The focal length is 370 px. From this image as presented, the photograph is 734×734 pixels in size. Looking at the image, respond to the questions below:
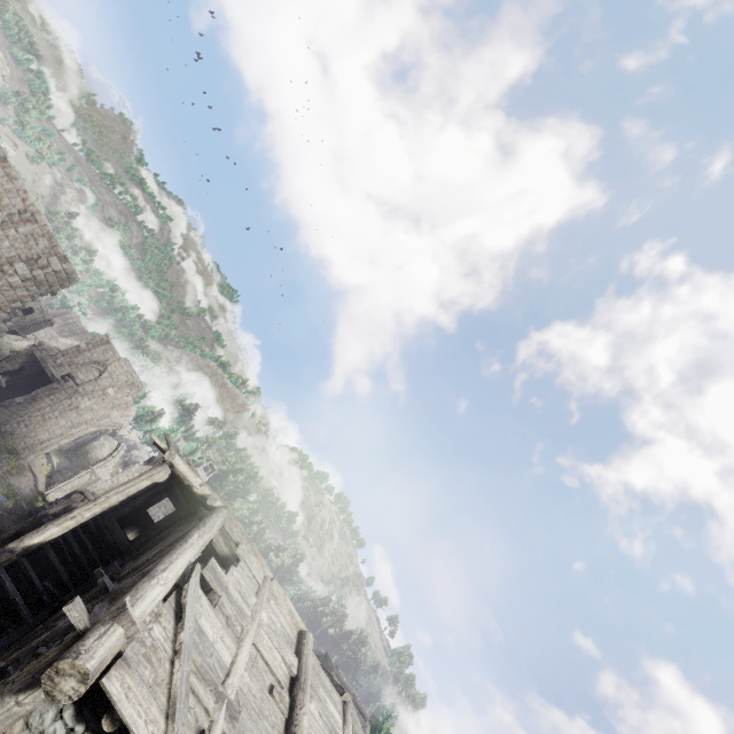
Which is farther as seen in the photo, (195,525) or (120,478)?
(120,478)

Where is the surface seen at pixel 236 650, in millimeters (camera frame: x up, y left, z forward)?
(-6351, 2912, 8211)

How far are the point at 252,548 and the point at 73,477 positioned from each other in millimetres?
32642

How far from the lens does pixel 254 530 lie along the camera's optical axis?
262ft

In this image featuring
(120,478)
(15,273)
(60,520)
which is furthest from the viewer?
(120,478)

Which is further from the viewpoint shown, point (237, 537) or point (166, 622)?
point (237, 537)

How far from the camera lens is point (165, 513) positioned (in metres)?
36.3

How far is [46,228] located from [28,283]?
2.65 meters

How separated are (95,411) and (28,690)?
3777 centimetres

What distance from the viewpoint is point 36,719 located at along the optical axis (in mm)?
5188

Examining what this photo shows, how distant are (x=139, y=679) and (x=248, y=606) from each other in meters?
4.09

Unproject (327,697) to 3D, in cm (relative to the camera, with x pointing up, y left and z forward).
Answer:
(-956, 114, 1060)

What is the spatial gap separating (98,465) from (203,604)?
34.7m

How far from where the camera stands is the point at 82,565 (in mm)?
12938

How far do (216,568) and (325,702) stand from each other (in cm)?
518

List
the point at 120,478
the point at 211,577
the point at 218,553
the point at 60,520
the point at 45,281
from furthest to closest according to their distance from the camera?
the point at 120,478 → the point at 45,281 → the point at 218,553 → the point at 60,520 → the point at 211,577

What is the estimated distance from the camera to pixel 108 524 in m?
13.5

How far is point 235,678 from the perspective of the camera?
7562mm

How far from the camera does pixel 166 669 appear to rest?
6.31m

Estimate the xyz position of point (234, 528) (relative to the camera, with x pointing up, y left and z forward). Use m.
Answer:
(-4.96, 4.07, 11.29)

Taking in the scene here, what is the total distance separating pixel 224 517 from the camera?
1105 centimetres

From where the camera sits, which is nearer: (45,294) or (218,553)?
(218,553)

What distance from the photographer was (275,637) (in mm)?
9820
